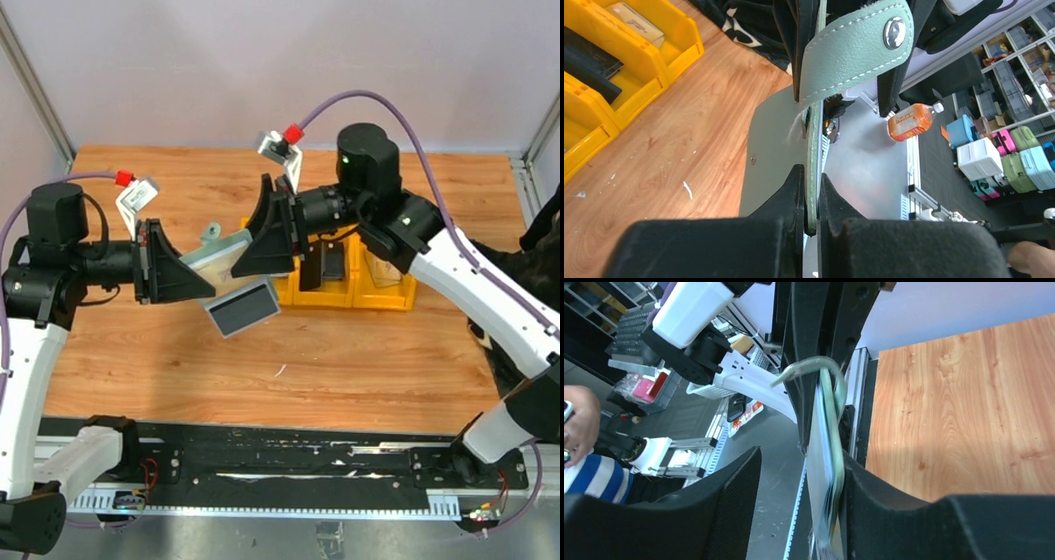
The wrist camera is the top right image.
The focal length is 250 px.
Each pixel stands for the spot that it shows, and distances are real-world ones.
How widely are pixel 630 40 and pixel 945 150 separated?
4.043 metres

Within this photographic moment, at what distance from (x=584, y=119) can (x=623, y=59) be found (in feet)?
0.409

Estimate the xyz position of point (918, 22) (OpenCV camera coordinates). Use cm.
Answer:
(5.2, -5.9, 12.3)

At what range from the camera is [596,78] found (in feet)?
1.221

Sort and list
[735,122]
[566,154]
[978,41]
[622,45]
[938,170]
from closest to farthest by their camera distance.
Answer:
[566,154]
[622,45]
[735,122]
[978,41]
[938,170]

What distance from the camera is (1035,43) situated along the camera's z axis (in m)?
4.039

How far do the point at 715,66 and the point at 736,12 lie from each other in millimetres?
149

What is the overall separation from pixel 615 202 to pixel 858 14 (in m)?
0.425

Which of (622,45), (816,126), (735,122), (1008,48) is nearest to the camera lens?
(816,126)

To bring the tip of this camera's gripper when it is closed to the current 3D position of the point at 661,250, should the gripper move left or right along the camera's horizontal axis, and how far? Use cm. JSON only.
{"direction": "left", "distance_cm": 1.9}

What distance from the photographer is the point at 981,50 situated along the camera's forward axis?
4.833 m

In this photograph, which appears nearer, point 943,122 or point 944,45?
point 944,45

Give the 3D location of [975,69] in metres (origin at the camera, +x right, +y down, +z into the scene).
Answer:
(1.484, -0.660, 2.275)

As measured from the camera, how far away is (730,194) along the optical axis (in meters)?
0.474

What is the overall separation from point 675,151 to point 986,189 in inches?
174.33

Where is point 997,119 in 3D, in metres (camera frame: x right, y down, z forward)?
(3.106, -0.372, 4.172)

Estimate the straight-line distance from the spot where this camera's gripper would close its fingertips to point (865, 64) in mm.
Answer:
71

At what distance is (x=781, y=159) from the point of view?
147 mm

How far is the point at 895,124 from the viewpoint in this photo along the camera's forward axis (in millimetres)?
941

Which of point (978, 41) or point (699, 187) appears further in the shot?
point (978, 41)

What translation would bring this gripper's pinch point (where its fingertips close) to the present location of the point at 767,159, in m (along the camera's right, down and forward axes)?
(-0.029, -0.007, 0.009)

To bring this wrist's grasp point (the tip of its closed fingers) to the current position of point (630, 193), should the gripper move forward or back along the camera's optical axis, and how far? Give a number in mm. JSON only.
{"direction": "forward", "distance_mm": 226}

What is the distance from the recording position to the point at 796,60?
0.128 metres

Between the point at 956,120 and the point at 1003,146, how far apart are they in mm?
745

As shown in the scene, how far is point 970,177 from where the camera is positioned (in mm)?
3701

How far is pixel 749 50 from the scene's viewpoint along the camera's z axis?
655 mm
